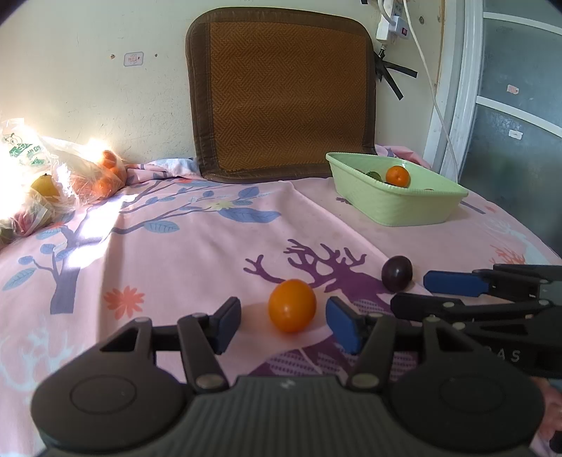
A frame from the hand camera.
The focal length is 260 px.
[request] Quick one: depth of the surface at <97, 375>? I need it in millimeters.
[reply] 50 millimeters, roughly.
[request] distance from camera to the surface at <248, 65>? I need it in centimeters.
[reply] Estimated at 37.0 centimeters.
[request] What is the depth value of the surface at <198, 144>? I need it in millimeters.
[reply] The camera is 414 millimeters from the surface at <198, 144>.
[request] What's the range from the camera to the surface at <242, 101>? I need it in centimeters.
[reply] Somewhere near 40.1 centimeters.
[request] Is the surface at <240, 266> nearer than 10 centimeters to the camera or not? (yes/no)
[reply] No
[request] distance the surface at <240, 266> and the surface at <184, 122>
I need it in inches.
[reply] roughly 12.8 inches
